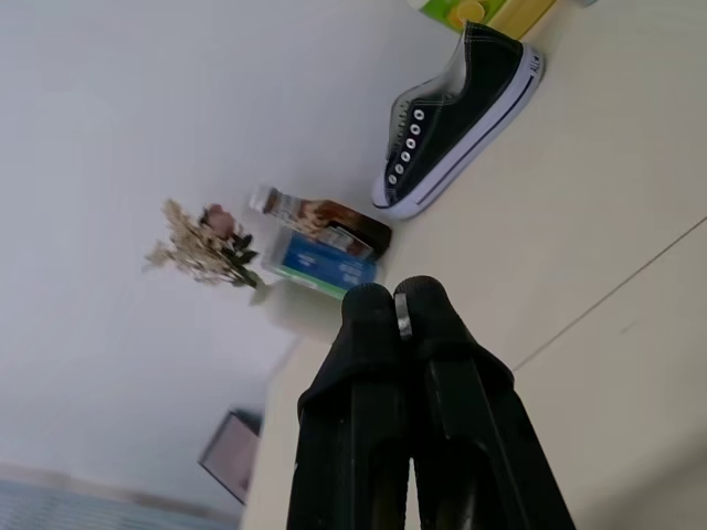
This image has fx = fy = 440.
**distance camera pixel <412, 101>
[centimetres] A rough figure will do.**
46 cm

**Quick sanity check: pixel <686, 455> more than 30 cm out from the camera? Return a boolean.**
false

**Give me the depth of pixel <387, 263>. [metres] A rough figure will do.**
0.57 m

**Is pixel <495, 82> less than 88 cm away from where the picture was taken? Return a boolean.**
true

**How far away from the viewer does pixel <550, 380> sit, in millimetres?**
245 mm

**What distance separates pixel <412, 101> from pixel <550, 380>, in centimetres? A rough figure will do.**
33 cm

